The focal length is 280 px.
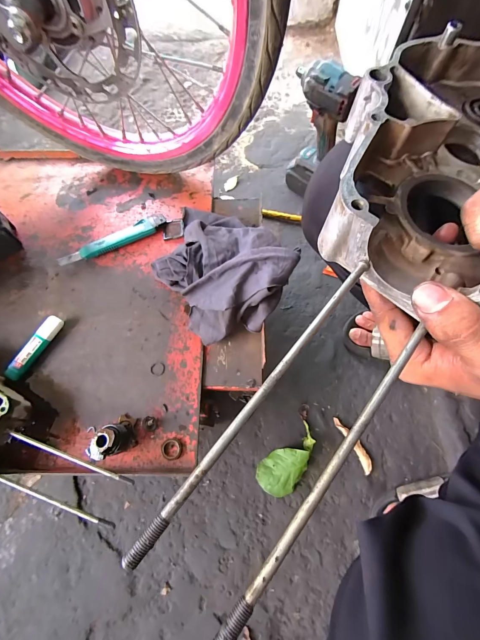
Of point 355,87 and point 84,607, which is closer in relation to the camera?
point 84,607

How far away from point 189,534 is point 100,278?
0.461m

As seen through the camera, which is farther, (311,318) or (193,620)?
(311,318)

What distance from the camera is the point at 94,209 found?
0.538m

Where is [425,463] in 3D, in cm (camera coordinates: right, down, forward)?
(33.5, 26.2, 49.0)

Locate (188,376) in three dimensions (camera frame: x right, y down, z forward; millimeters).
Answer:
(-76, 85, 404)

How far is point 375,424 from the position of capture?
520mm

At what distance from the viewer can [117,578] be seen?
1.424ft

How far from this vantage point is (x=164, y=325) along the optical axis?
437mm

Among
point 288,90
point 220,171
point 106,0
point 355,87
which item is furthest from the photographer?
point 288,90

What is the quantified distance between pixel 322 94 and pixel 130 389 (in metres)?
0.629

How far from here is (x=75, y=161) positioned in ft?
1.970

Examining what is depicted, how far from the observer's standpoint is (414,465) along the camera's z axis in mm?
491

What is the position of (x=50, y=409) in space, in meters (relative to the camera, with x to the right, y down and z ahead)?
(-0.277, 0.132, 0.395)

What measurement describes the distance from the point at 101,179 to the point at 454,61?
566 millimetres

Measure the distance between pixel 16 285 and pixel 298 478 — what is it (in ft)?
1.948

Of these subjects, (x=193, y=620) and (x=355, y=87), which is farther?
(x=355, y=87)

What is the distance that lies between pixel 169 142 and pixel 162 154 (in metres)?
0.026

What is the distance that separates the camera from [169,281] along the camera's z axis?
0.453 m

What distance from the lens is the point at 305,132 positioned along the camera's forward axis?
0.875 meters

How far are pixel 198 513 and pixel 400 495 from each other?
343 millimetres

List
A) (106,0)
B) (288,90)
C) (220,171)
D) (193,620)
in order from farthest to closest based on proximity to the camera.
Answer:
(288,90) > (220,171) > (193,620) > (106,0)

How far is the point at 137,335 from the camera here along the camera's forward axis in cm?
42.8
